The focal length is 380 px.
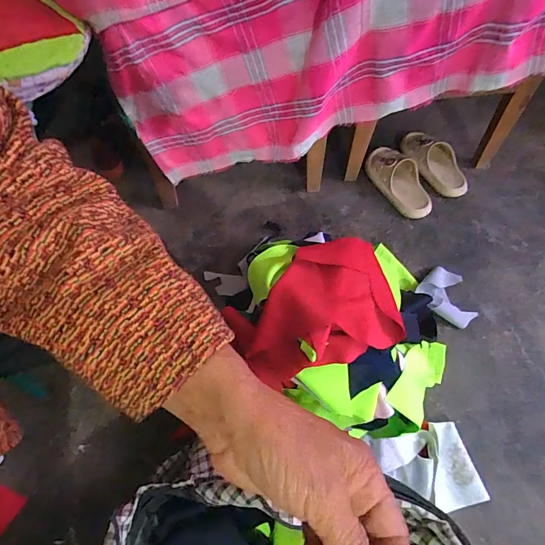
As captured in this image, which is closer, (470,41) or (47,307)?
(47,307)

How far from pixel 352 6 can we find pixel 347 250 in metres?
0.337

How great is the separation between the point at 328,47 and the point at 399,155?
1.363 feet

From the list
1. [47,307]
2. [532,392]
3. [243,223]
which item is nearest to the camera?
[47,307]

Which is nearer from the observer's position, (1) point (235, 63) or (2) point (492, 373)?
(1) point (235, 63)

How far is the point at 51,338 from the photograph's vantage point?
0.724 ft

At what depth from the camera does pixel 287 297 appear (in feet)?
1.783

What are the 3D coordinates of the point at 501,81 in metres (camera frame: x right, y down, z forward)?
(0.377, -0.314, 0.627)

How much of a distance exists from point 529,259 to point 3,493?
3.542 ft

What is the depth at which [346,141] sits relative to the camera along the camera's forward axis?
0.925 m

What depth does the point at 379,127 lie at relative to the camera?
103.5cm

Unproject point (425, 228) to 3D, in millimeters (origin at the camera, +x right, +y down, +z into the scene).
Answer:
(357, -103, 886)

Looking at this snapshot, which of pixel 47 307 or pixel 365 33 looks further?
pixel 365 33

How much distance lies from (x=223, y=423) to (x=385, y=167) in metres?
0.843

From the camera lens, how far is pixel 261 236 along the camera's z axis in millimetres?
871

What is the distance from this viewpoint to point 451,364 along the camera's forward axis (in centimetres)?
72.0

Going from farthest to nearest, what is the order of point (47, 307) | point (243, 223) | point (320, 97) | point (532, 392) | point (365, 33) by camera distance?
1. point (243, 223)
2. point (532, 392)
3. point (320, 97)
4. point (365, 33)
5. point (47, 307)

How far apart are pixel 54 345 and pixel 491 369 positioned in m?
0.739

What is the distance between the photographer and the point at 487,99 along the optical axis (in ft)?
3.045

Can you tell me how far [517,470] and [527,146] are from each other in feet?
2.773

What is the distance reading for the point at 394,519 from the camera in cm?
20.4

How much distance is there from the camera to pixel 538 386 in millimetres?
692

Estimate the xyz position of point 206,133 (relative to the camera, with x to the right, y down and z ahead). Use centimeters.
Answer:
(-12.7, -26.6, 73.1)
